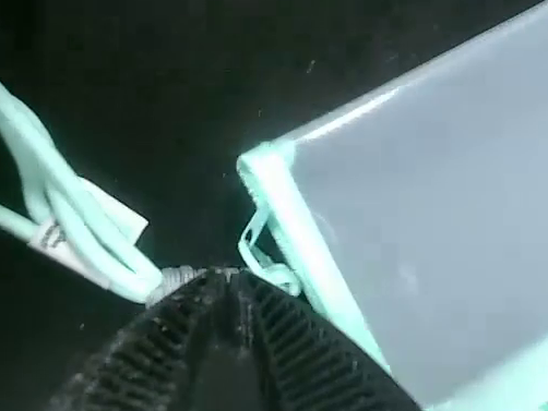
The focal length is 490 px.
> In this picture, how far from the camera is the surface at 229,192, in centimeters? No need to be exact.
18
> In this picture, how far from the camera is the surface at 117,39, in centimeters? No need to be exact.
18
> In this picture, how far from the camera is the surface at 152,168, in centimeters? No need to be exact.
18
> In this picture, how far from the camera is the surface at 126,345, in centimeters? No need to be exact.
9
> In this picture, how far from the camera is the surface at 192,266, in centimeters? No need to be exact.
18
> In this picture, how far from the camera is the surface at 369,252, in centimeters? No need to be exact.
17
